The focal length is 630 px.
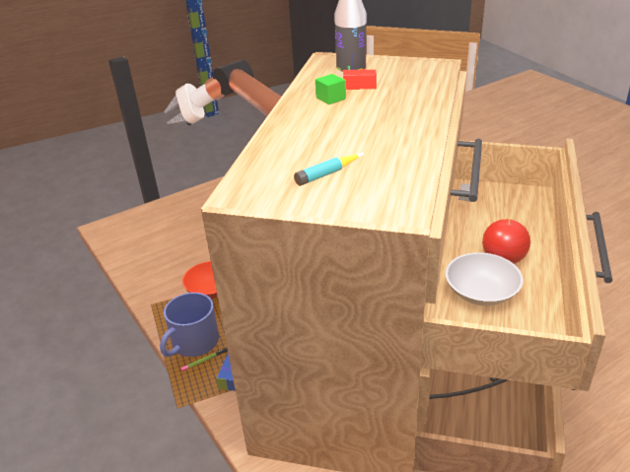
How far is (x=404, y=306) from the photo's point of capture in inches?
27.62

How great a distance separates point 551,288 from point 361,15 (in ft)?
1.581

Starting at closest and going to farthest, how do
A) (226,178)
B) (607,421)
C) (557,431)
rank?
(226,178) → (557,431) → (607,421)

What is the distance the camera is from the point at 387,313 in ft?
2.343

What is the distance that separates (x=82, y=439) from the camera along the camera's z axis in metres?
1.930

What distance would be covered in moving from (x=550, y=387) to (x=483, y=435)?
12.5cm

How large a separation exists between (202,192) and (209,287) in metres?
0.377

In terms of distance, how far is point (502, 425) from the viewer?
3.118ft

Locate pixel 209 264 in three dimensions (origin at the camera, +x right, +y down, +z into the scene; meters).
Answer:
(-0.214, 0.058, 1.289)

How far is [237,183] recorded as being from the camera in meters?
0.740

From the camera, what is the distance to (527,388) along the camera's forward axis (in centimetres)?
100.4

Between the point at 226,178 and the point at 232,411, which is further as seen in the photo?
the point at 232,411

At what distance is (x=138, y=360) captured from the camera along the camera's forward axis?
2.184 metres

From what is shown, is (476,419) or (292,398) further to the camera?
(476,419)

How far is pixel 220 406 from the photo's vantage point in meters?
1.030

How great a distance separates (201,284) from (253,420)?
1.441 feet

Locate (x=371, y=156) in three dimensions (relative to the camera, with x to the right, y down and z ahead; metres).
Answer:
(0.070, -0.099, 0.779)
